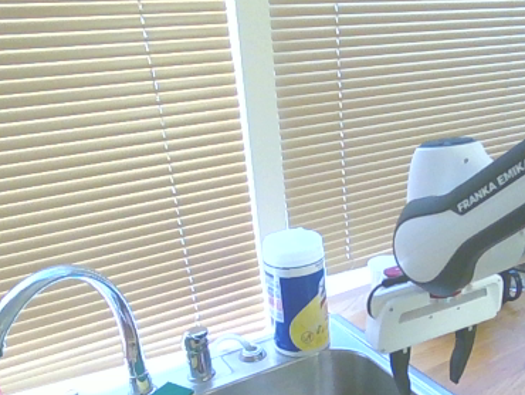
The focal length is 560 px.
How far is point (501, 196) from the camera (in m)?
0.467
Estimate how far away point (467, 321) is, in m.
0.749
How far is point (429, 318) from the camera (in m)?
0.715
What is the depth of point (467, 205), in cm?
49.3
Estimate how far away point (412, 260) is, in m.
0.548
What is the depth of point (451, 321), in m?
0.736
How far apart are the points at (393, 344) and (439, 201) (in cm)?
24.1
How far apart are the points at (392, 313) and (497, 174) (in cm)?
26.1
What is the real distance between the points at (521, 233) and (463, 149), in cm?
11.8
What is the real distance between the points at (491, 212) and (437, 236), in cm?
6.0
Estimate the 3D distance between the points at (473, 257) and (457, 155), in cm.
15.5
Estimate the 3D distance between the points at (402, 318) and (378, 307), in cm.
3.8
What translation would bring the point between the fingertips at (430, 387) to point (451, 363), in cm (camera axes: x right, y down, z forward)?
3.3, -3.3, 1.0
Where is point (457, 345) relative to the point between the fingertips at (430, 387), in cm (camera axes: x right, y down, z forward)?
3.6, -6.0, -1.2
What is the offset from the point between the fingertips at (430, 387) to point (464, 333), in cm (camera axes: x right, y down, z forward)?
4.2, -8.0, -2.7
